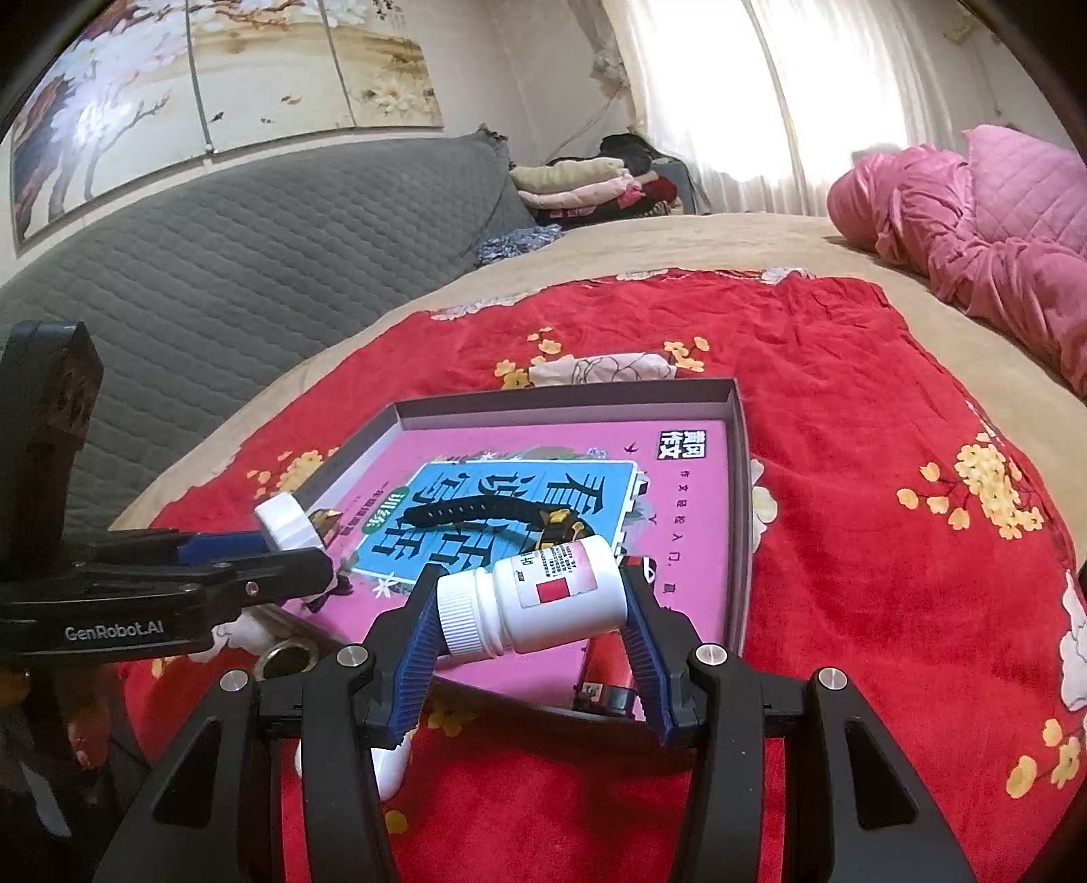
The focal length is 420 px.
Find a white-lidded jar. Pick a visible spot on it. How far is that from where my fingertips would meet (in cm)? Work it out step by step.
Where the fingertips would meet: pixel (539, 581), depth ≈ 12.9 cm
White-lidded jar: pixel (564, 593), depth ≈ 9.7 cm
Ahead = object depth - fingertip depth = 9.7 - 12.9 = -3.2 cm
Right of the fingertips ≈ 0.6 cm
Down from the fingertips ≈ -0.6 cm
Straight-line distance = √(ahead² + right² + down²) = √((-3.2)² + 0.6² + (-0.6)²) = 3.3 cm
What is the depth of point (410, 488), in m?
0.304
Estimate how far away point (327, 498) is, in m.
0.311
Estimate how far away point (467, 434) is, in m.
0.349
